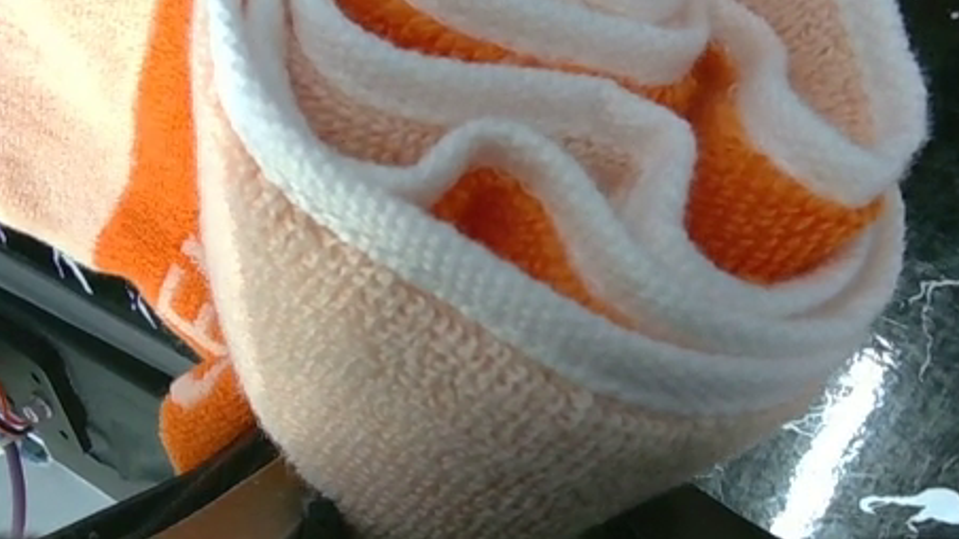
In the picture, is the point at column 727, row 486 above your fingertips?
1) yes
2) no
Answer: 2
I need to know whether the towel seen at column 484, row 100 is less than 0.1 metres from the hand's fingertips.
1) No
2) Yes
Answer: 2
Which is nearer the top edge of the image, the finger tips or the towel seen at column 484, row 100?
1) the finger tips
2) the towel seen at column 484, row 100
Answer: 2
